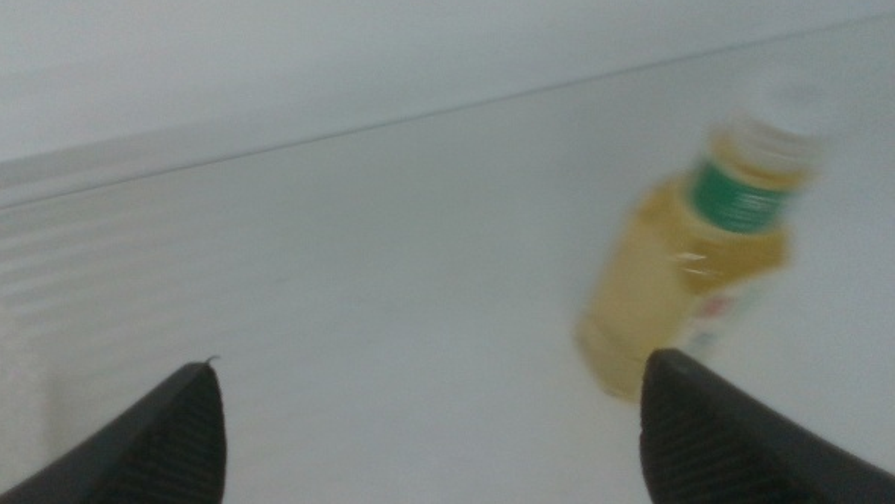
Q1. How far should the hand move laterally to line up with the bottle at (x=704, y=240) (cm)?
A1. It comes to 12.0 centimeters to the right.

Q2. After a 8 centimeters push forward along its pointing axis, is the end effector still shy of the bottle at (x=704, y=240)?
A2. Yes

